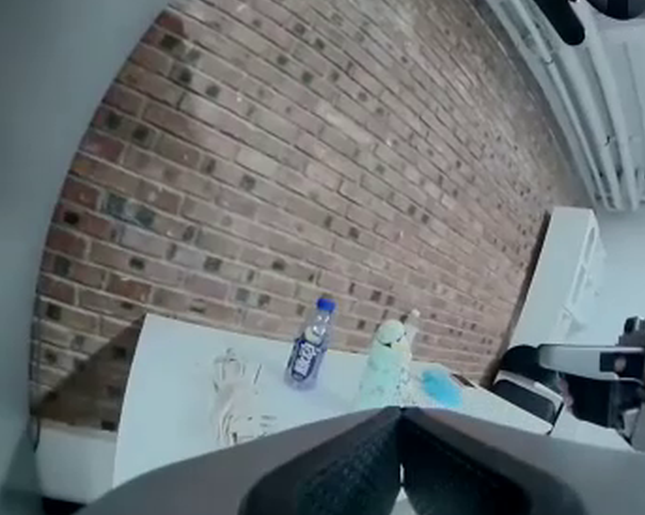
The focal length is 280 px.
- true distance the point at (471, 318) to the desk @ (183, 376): 52 inches
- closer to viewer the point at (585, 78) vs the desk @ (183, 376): the desk @ (183, 376)
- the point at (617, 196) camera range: 65 inches
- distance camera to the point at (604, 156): 55 inches
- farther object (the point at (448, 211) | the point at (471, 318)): the point at (471, 318)
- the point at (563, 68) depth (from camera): 43 inches
